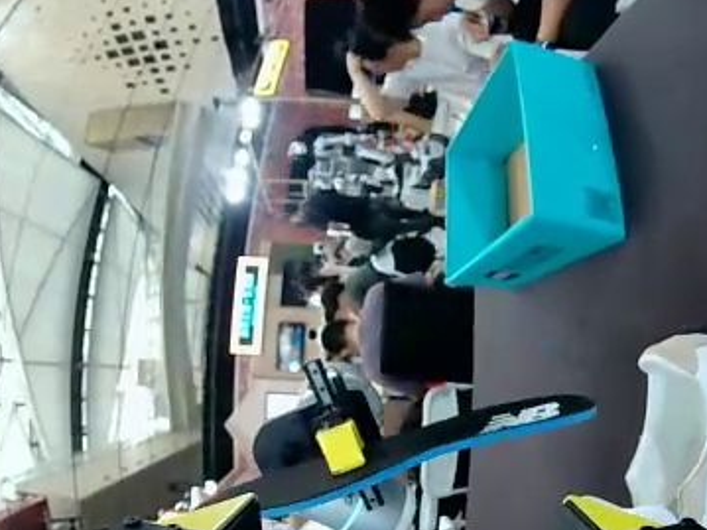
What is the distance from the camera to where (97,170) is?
18.979 ft

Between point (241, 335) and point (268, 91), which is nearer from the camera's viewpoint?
point (268, 91)

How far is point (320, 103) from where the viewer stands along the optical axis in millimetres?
6359

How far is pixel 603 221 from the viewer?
1.459ft

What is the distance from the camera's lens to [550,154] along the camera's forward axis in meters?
0.460

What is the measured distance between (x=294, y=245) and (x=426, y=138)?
11.625 feet

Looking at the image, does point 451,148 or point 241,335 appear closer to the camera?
point 451,148

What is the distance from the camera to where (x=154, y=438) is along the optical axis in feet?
20.974

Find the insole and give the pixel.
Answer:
[444,440]

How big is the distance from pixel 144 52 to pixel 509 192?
21.574ft

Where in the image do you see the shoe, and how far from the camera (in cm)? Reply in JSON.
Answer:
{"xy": [700, 430], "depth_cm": 22.8}

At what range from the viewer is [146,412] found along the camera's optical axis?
6333mm

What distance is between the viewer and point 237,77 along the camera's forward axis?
6.247 meters

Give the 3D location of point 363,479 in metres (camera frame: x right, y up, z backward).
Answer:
(0.003, -0.122, -0.215)

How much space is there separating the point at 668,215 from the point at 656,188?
4.2 cm

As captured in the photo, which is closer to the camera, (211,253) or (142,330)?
(142,330)

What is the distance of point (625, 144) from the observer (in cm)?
45.2

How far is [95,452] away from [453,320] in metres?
6.023

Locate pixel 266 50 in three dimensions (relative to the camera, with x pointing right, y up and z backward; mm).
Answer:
(-1429, 3417, -5825)
